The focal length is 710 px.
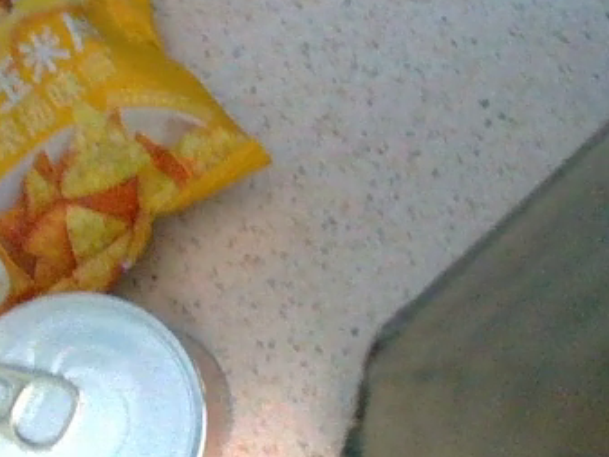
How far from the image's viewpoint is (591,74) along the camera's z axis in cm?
29.1

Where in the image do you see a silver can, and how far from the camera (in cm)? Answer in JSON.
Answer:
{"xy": [67, 425], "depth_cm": 20.4}

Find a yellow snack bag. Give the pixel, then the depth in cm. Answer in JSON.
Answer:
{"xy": [28, 118], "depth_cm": 26.1}

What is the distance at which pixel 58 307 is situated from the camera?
21.1 cm

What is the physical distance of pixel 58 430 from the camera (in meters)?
0.20

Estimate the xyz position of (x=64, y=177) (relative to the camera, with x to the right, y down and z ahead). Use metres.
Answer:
(-0.083, -0.017, 0.254)

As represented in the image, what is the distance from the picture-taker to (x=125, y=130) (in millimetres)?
253

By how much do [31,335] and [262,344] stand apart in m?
0.09

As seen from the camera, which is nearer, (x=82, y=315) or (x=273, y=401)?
(x=82, y=315)

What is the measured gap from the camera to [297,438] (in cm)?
25.9

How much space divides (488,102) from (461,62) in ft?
0.07

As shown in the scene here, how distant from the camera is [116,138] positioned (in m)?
0.25

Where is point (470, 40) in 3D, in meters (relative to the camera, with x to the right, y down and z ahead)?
(0.072, -0.081, 0.298)

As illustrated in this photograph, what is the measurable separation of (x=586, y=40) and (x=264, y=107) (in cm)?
14.2

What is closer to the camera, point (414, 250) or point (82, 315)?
point (82, 315)

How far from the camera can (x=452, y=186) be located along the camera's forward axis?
0.28 meters

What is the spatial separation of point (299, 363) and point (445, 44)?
0.485 feet

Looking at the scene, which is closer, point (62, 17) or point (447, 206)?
point (62, 17)

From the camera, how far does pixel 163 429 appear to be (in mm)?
203
